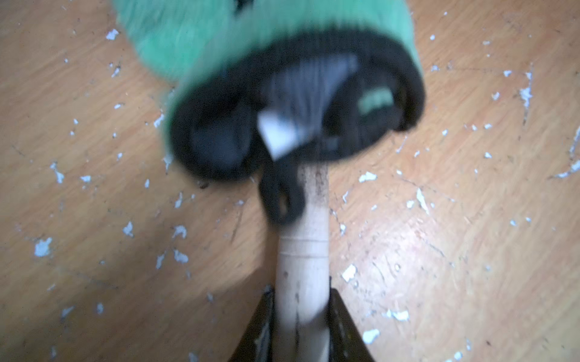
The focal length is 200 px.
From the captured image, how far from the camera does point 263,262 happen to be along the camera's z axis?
104 millimetres

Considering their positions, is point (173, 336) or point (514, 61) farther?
point (514, 61)

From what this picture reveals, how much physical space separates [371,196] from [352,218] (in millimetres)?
16

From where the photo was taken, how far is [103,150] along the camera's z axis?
4.35 inches

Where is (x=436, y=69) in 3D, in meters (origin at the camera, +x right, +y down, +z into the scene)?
(0.088, -0.068, 0.128)

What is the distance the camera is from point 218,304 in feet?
0.327

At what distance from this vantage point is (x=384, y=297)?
0.104m

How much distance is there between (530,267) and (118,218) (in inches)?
8.70

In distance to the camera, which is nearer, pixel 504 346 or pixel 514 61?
pixel 504 346

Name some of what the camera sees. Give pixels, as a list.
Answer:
- sickle (304, 250)

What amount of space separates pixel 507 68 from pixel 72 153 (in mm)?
264

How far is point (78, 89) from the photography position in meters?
0.115

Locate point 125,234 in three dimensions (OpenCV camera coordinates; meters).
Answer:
(-0.088, 0.024, 0.104)

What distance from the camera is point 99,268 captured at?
0.329 feet

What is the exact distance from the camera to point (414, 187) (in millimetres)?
115

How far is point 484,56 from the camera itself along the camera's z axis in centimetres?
13.2

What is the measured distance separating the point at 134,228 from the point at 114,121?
0.058 m
